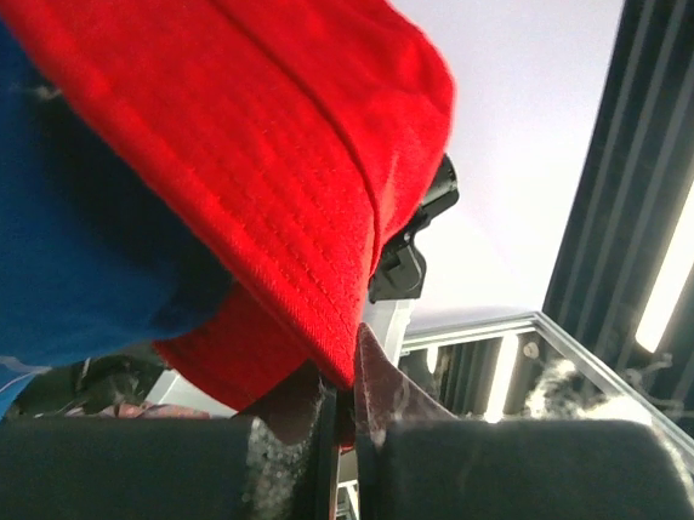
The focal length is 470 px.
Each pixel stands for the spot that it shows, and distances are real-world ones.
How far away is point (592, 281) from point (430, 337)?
1900 mm

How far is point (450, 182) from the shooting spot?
1.603 feet

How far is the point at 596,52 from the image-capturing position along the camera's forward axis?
0.820 m

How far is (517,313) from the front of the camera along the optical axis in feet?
3.487

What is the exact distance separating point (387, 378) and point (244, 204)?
0.148 ft

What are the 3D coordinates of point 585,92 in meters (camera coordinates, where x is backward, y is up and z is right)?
(-0.850, 0.306, 0.436)

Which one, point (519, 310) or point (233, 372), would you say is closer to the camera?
point (233, 372)

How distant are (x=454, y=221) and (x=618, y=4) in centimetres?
45.6

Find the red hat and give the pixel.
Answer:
[246,131]

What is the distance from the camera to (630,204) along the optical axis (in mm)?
2193

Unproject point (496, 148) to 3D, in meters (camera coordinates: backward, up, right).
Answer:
(-0.853, 0.203, 0.273)

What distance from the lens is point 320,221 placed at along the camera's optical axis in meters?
0.103

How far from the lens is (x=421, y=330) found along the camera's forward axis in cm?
99.5

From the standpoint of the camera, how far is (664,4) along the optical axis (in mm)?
1870

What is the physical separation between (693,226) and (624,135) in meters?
0.529

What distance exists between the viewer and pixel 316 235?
0.330 ft

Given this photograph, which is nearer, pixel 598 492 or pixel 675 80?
pixel 598 492

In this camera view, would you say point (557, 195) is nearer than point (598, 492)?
No
